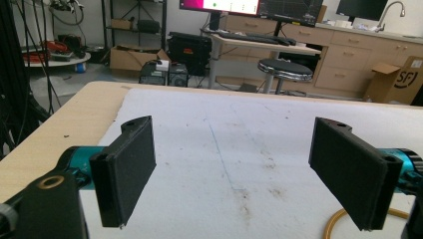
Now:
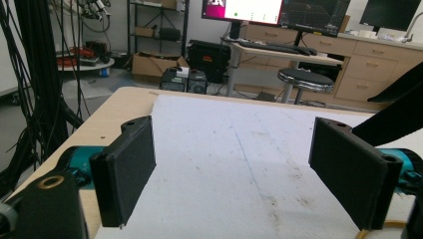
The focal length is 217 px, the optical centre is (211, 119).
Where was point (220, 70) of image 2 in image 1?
[202, 62]
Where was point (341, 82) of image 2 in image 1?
[320, 71]
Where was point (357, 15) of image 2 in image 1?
[333, 5]
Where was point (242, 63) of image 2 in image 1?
[223, 54]
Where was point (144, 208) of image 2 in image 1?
hidden
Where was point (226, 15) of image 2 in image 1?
[205, 5]
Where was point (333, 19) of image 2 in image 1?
[311, 9]
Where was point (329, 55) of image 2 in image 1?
[308, 45]
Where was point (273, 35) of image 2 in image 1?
[253, 26]
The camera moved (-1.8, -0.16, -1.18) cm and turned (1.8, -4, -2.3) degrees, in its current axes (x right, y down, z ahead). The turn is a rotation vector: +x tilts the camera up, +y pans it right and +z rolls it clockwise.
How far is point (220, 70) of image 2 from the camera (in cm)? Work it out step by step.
Same point in image 1: (202, 62)
Lens distortion: small
With the camera's turn undone = (202, 62) rotated by (-1.8, 4, 2.3) degrees = (219, 69)
Disparity in x = 219 − 220 = -1 px, too small to triangulate
Estimated depth ≈ 280.4 cm
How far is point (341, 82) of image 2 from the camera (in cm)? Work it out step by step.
Same point in image 1: (320, 71)
Lens distortion: small
With the camera's turn undone = (320, 71) rotated by (-1.8, 4, 2.3) degrees = (341, 81)
Disparity in y = 81 − 82 = -1 px, too small to triangulate
Estimated depth ≈ 279.2 cm
